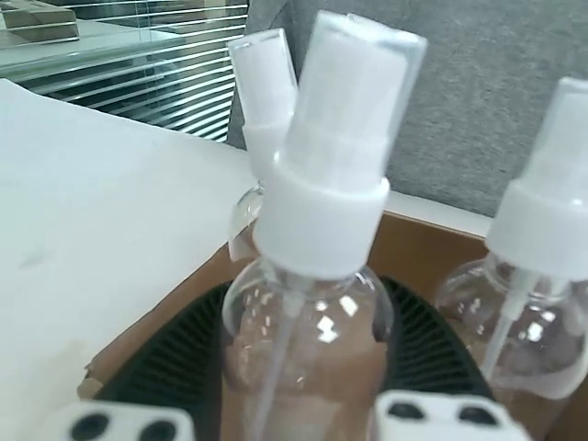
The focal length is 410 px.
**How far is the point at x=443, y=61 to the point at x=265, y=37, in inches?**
Around 9.3 inches.

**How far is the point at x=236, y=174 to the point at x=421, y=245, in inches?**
Around 7.8 inches.

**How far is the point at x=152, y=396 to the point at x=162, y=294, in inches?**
Around 6.6 inches.

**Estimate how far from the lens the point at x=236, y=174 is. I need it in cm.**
Around 36.7 centimetres.

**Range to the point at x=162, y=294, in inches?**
Around 9.5 inches.

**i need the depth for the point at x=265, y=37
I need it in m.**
Around 0.116 metres.

